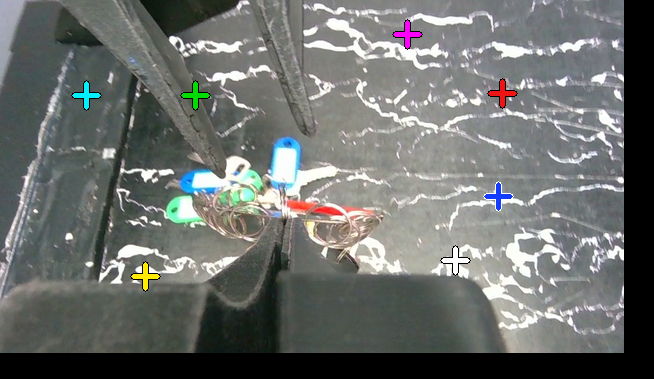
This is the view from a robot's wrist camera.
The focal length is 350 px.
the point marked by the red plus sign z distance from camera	12.3 in
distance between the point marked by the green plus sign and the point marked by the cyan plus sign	9.6 in
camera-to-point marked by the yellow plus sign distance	10.0 in
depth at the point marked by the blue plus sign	11.0 in
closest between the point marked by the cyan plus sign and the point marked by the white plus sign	the point marked by the white plus sign
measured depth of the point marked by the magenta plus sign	13.2 in
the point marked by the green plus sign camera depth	5.3 in
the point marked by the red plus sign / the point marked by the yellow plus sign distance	13.2 in
